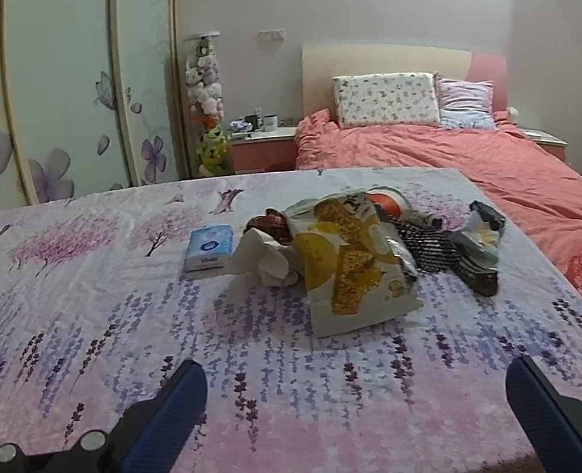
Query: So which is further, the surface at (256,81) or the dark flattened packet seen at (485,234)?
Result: The surface at (256,81).
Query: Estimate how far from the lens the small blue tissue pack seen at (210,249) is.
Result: 39.3 cm.
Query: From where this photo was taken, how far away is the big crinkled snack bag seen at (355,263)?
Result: 29.4 cm.
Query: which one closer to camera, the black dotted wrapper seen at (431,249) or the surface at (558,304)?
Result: The surface at (558,304).
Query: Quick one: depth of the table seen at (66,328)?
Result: 31.5 cm.
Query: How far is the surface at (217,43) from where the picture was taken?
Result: 215.2 cm.
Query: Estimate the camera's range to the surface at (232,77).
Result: 226.2 cm.
